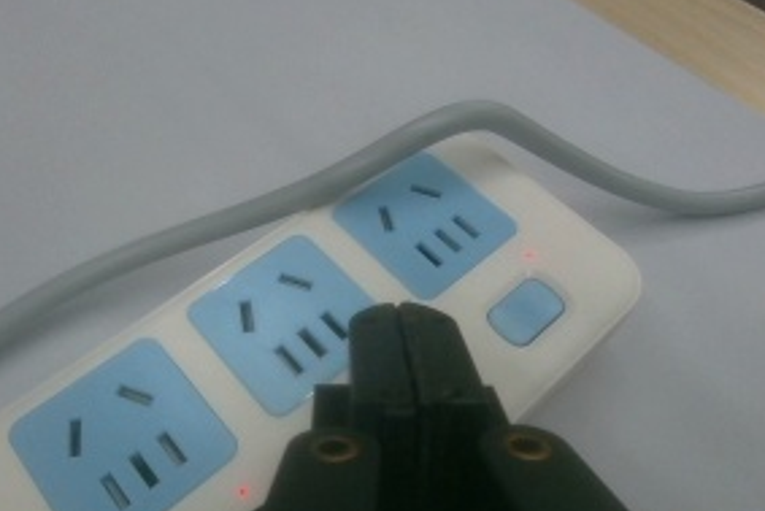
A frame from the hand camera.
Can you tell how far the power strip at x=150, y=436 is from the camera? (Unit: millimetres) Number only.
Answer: 116
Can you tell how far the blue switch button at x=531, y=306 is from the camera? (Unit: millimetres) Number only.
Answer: 134
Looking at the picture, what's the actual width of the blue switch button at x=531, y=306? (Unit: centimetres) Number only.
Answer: 1.1
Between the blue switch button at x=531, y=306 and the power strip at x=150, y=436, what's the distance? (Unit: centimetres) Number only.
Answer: 8.7
